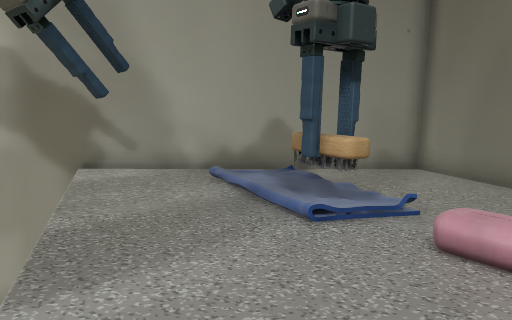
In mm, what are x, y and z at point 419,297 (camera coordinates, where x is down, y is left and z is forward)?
(75, -90, 243)

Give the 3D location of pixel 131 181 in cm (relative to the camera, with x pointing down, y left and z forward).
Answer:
(2.8, 16.3, 57.9)

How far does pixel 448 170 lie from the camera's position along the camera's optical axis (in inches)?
31.20

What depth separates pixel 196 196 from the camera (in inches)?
19.61

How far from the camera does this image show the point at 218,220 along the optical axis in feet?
1.293

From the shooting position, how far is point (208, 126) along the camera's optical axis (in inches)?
29.08

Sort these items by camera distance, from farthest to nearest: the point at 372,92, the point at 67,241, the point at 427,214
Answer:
the point at 372,92, the point at 427,214, the point at 67,241

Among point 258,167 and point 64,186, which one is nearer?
point 64,186

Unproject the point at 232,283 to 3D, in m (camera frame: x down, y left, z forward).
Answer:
(0.070, 0.013, 0.252)

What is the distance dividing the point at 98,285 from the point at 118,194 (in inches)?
10.24

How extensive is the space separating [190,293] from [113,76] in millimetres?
525

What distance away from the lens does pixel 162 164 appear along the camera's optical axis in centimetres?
72.3

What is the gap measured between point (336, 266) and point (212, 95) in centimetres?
49.6

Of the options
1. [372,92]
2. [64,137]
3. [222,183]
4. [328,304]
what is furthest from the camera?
[372,92]

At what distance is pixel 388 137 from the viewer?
33.32 inches

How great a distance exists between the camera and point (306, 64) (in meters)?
0.432

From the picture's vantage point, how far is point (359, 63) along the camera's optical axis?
0.455 meters

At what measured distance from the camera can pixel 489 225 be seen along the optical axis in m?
0.302

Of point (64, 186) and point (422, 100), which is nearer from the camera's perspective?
point (64, 186)

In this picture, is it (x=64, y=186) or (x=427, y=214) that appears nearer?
(x=427, y=214)

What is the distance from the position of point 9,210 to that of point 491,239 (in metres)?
0.641

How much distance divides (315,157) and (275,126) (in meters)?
0.339

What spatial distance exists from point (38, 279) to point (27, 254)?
19.46 inches
